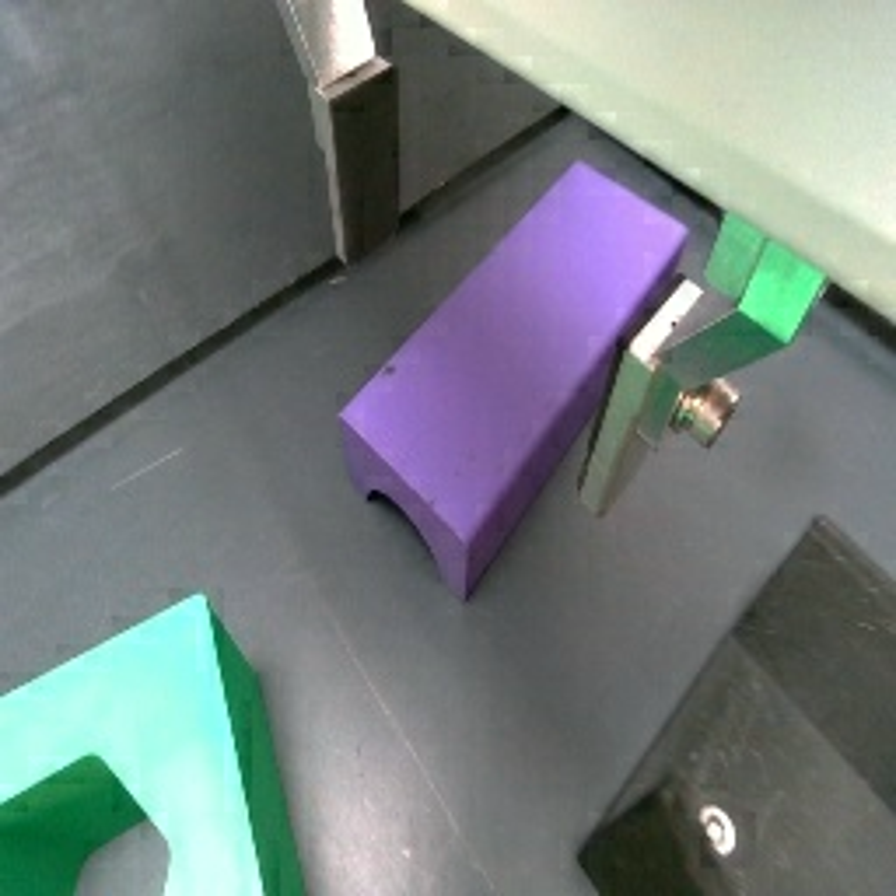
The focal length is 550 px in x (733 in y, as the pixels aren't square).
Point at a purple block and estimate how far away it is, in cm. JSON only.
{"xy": [467, 421], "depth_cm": 18.8}
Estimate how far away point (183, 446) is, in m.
0.23
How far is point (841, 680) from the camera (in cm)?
16.7
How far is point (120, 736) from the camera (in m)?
0.13
